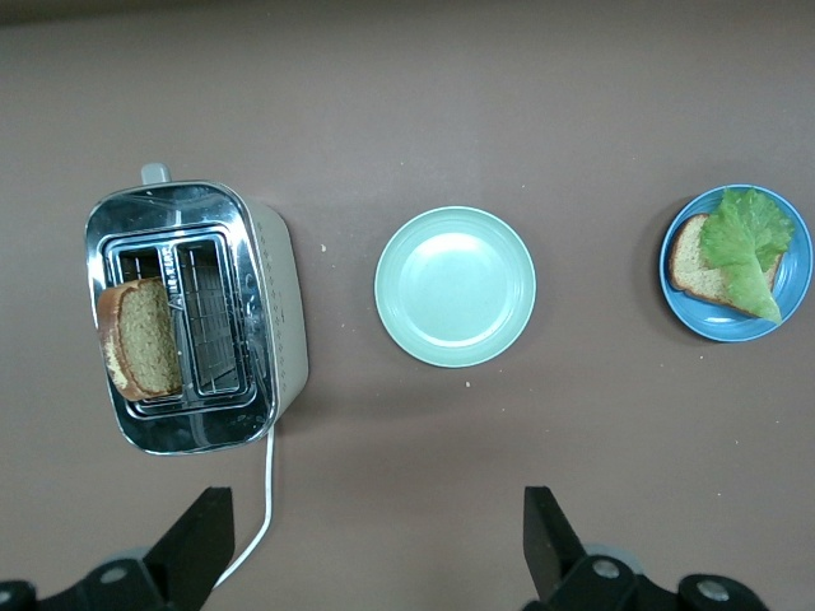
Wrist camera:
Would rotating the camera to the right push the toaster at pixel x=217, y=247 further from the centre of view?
Yes.
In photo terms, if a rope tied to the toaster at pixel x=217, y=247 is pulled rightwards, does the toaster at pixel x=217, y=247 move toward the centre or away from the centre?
Toward the centre.
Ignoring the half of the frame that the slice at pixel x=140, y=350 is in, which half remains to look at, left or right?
Right.
